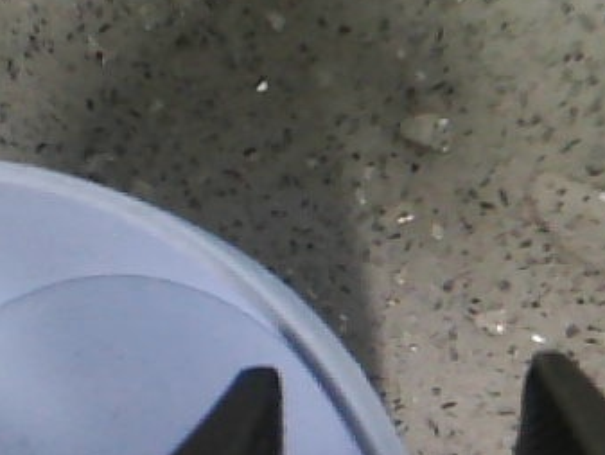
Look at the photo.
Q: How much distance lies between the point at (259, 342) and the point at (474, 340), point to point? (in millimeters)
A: 45
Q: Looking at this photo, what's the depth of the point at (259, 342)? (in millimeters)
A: 182
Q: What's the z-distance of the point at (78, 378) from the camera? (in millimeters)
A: 194
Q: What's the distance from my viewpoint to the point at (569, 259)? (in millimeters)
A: 179
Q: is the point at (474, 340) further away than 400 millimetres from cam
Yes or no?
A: no
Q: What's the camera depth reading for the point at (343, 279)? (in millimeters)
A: 193
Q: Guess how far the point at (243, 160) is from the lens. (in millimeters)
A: 198
